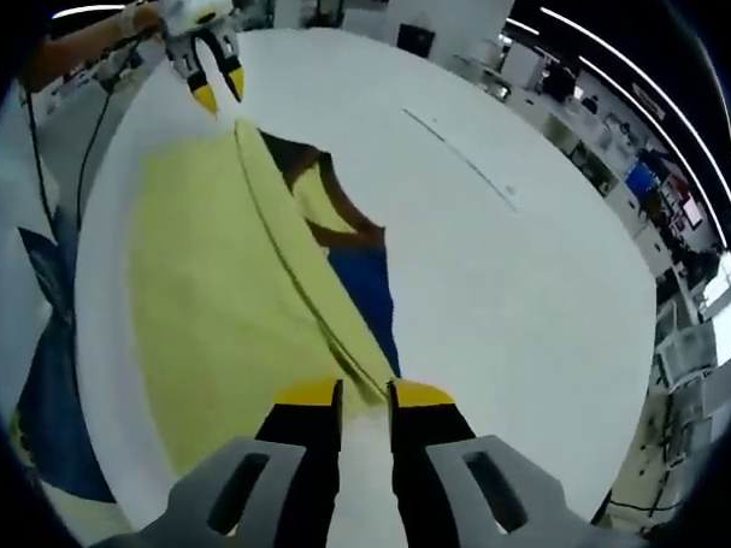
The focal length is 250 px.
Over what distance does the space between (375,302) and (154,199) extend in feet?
0.886

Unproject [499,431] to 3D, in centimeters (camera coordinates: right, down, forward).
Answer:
(11.2, 13.4, 16.3)

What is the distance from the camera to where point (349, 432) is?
0.150 meters

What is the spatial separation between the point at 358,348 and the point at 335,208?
0.136 m

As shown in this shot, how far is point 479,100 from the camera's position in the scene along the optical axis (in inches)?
24.85

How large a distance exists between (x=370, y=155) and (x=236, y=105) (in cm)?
28.1

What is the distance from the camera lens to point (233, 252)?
0.654 ft

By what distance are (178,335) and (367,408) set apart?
0.499ft

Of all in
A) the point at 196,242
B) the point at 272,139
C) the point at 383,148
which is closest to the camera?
the point at 196,242

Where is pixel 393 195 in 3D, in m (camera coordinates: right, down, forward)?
(0.031, -0.088, 0.276)

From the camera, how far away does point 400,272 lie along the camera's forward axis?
225 millimetres

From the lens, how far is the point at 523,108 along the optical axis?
1.493 m

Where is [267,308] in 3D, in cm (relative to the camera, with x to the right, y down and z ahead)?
(-7.4, 2.7, 18.2)

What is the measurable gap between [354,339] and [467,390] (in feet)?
0.336

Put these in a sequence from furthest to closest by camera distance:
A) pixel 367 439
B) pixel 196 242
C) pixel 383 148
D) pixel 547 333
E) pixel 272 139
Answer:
1. pixel 383 148
2. pixel 272 139
3. pixel 547 333
4. pixel 196 242
5. pixel 367 439

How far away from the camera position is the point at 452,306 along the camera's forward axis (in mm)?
217

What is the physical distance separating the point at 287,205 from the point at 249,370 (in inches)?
6.15

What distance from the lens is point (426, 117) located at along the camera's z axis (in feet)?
1.398

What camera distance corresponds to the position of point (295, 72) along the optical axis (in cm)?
46.5

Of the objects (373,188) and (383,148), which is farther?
(383,148)

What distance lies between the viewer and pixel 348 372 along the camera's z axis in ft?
0.557

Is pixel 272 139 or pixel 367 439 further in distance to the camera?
pixel 272 139

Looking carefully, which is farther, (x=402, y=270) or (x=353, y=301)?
(x=402, y=270)
